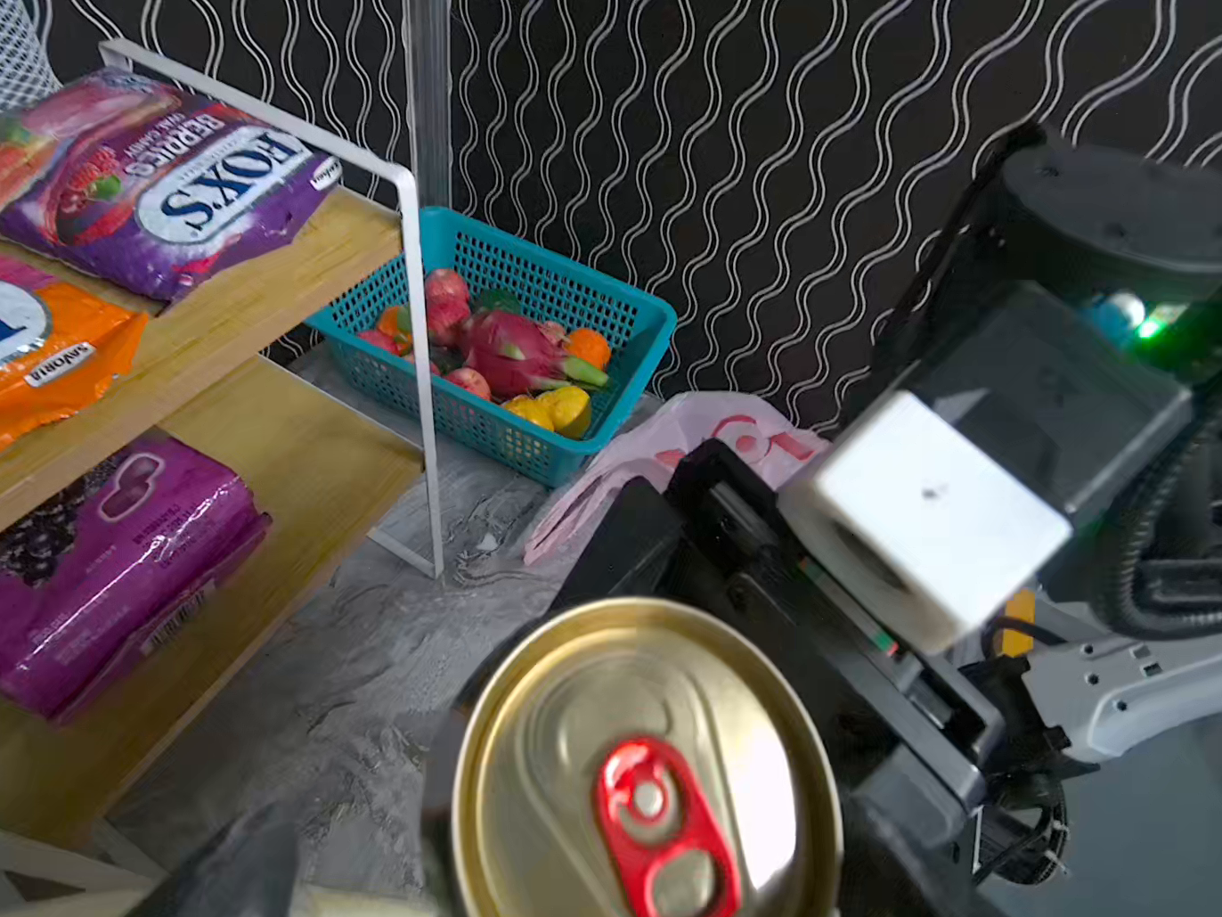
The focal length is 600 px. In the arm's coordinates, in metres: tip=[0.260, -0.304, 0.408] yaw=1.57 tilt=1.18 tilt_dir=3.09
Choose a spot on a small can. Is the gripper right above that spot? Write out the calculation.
Small can: at (635, 809)
Where the gripper would land: (559, 841)
Error right in the image ≈ 0.008 m
Error up in the image ≈ 0.000 m
Image right, in the arm's axes = (cos(yaw), sin(yaw)) = (cos(1.57), sin(1.57)) = (0.001, 1.000)
Image up, in the arm's axes = (-sin(yaw), cos(yaw)) = (-1.000, 0.001)
Move = error right · image right + error up · image up = 0.008 · (0.001, 1.000) + 0.000 · (-1.000, 0.001) = (0.000, 0.008) m
Target = tip + move = (0.260, -0.304) + (0.000, 0.008) = (0.260, -0.296) m
Distance to move = √(0.000² + 0.008²) = 0.008 m
Lined up (within 0.02 m)? 0.008 < 0.02, so yes
